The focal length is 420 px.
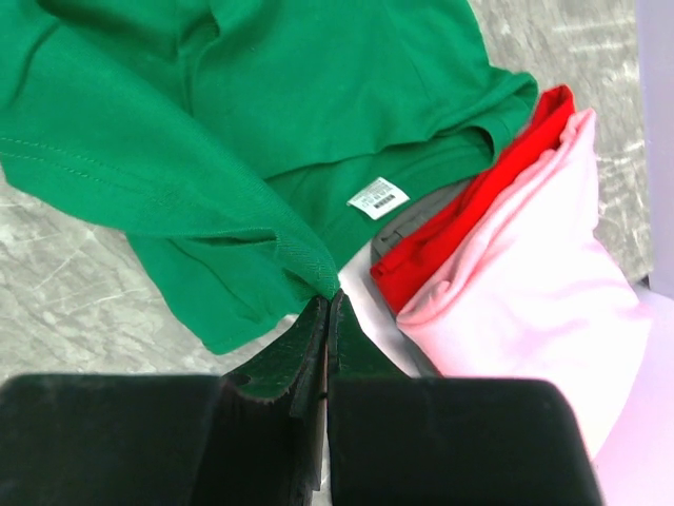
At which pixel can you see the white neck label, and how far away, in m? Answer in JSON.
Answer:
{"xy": [377, 197], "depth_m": 0.270}

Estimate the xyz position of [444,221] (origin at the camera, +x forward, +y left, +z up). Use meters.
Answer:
(0.267, -0.064, 0.019)

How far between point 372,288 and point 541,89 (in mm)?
221

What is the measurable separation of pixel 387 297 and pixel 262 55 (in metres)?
0.164

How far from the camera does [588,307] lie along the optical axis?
0.343 meters

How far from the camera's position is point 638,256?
463 mm

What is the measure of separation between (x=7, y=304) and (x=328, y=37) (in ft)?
0.834

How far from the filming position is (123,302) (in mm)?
274

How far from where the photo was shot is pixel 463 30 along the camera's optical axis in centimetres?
29.0

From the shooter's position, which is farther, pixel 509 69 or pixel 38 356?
pixel 509 69

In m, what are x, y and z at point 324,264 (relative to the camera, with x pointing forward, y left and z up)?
(0.151, 0.008, -0.005)

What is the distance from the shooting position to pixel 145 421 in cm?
3.2

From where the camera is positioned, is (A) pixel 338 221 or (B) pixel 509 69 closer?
(A) pixel 338 221

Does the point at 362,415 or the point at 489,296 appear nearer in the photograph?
the point at 362,415

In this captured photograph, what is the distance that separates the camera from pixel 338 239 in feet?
0.893

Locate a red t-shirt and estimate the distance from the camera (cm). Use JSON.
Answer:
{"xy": [474, 211], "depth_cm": 26.0}

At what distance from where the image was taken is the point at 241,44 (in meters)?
0.234

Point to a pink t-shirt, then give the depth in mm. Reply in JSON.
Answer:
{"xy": [526, 285], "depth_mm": 277}

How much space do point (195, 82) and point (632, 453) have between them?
18.07 inches

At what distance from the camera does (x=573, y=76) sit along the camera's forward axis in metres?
0.349
